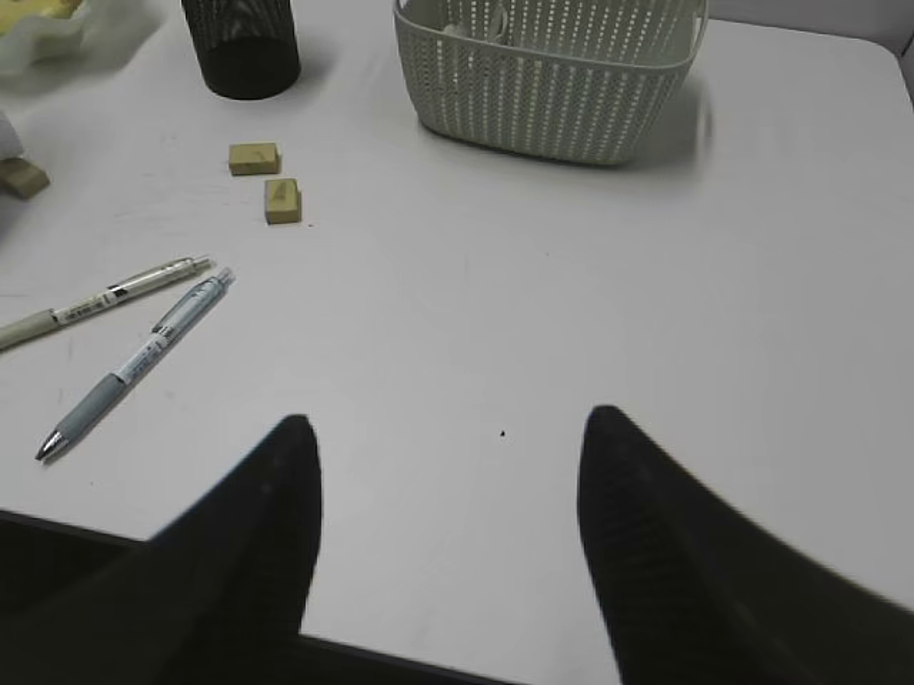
The left/right displacement of the basket at <560, 79> relative to the tool tip is eight centimetres right.
The basket at <560, 79> lies at roughly forty-five centimetres from the camera.
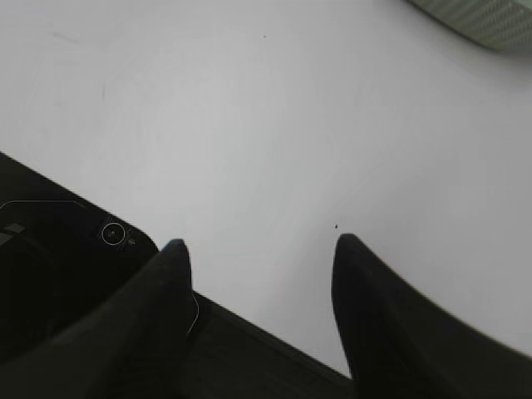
The left/right displacement of the green woven basket at <497, 24> relative to the tool tip is twenty centimetres right.
The green woven basket at <497, 24> lies at roughly thirty-five centimetres from the camera.
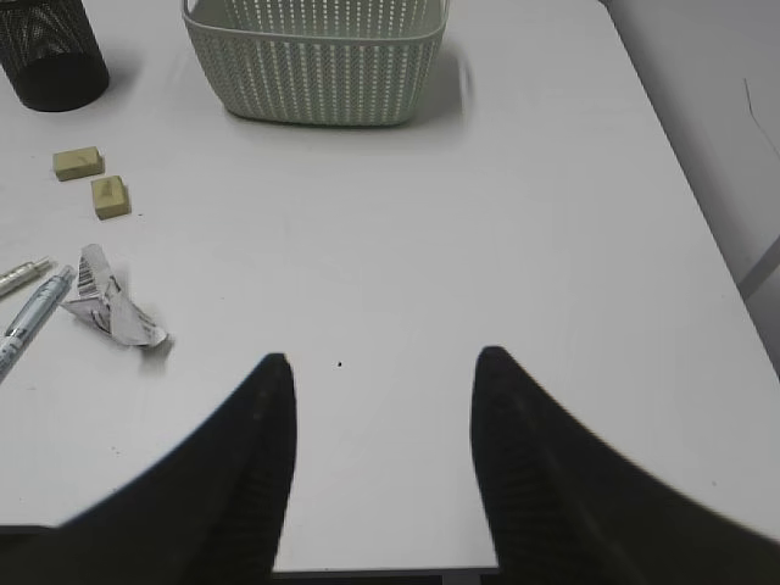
The left/right displacement of the basket at <301, 61> relative to the tool tip is six centimetres left.
The basket at <301, 61> lies at roughly forty-five centimetres from the camera.
